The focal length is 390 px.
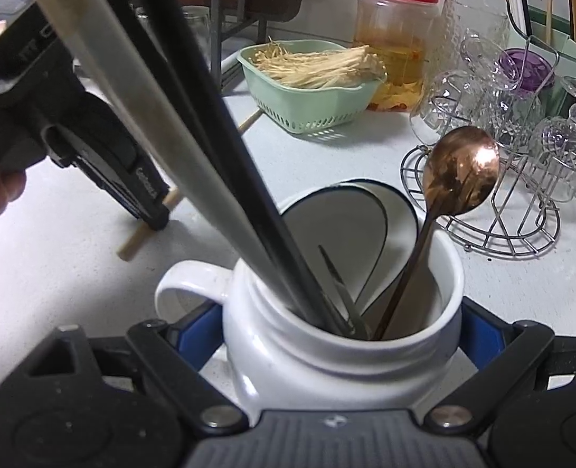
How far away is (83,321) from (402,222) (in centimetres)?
21.2

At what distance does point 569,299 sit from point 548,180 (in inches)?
4.73

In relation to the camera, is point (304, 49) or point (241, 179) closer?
point (241, 179)

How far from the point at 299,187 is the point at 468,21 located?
0.862ft

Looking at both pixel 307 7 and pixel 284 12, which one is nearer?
pixel 284 12

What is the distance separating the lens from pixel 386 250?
121 millimetres

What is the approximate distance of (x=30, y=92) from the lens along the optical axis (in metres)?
0.141

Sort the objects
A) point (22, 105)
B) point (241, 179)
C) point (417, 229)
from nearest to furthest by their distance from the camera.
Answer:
1. point (241, 179)
2. point (417, 229)
3. point (22, 105)

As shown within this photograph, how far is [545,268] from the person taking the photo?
0.924 feet

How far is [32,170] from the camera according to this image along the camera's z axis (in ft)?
1.094

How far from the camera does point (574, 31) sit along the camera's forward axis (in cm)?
31.6

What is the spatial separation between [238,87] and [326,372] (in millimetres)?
442

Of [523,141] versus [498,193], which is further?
[498,193]

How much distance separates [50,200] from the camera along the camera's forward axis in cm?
30.4

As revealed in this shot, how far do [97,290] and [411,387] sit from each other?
22.4 centimetres

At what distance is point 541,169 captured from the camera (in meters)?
0.311

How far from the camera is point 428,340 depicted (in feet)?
0.299

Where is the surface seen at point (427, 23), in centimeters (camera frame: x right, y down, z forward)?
(15.8, -24.4, 38.6)

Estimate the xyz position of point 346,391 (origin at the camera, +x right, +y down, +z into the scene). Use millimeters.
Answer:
(14, 40, 93)

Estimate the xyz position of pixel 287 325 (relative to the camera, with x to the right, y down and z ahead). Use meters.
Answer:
(0.000, 0.022, 0.092)

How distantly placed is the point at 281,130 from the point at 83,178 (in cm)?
20.8

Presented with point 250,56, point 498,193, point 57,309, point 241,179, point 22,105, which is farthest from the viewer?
point 250,56

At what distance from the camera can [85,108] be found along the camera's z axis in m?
0.163
